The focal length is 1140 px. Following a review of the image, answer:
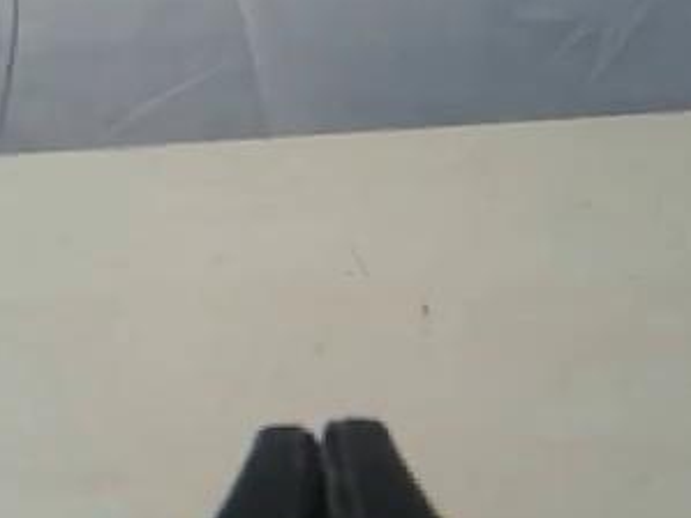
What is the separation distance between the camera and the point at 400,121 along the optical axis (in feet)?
3.009

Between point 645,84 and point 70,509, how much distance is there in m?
0.541

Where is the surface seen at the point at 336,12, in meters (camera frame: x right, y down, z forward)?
(-0.007, -0.189, 0.864)

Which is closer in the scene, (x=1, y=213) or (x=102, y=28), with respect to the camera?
(x=1, y=213)

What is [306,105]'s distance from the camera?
3.037 feet

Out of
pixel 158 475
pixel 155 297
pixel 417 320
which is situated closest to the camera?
pixel 158 475

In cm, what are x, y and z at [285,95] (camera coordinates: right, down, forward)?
(-4.9, -13.3, 92.3)

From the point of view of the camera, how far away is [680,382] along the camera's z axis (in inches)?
20.85

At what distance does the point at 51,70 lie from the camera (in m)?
0.955

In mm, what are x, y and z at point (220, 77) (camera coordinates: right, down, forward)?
(-102, -149, 925)

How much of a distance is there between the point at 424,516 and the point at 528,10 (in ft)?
2.541

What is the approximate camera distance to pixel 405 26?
2.826 feet

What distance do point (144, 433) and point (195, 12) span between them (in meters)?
0.438

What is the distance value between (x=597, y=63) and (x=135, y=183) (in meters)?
0.356

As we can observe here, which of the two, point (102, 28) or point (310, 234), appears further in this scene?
point (102, 28)

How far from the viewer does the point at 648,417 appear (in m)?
0.515

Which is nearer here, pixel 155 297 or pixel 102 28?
pixel 155 297

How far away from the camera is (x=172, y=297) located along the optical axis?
2.100 ft

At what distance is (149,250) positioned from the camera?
68.3 cm

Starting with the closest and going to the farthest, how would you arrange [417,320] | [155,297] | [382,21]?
[417,320], [155,297], [382,21]

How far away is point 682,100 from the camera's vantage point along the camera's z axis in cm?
85.6

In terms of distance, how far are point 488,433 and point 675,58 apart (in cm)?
42.5

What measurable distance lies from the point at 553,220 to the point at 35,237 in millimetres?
320
